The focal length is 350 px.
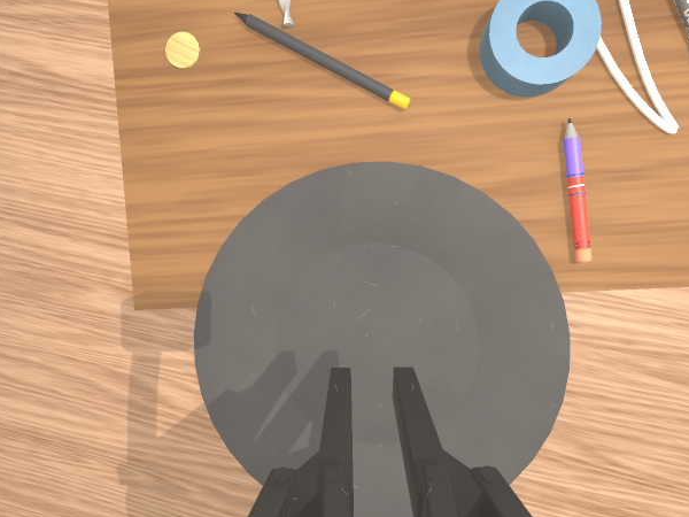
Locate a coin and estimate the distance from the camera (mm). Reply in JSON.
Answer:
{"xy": [183, 49], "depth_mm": 234}

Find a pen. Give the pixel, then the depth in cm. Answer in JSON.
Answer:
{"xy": [577, 194], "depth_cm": 21.3}

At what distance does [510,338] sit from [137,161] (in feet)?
0.913

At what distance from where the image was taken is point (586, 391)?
0.229 m

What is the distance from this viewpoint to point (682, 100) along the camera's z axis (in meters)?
0.212

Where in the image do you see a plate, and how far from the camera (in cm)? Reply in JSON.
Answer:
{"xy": [372, 311], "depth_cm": 23.3}

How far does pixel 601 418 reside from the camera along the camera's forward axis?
229mm

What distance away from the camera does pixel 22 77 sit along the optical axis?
24.8 cm

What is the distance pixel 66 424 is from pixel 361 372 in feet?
0.741

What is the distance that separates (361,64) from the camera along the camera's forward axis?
0.744ft

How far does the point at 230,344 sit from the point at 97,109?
19.0cm

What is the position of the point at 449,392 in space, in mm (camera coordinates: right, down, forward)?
(70, 89, 232)

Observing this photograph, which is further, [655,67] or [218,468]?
[218,468]

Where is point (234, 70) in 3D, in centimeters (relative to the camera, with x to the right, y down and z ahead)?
(-7.4, -12.7, 23.4)

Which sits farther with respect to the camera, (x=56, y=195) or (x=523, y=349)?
(x=56, y=195)

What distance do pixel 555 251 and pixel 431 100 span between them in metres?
0.126

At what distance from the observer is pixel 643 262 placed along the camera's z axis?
220 mm

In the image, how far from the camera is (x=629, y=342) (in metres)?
0.225

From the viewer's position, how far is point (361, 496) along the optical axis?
23.3cm
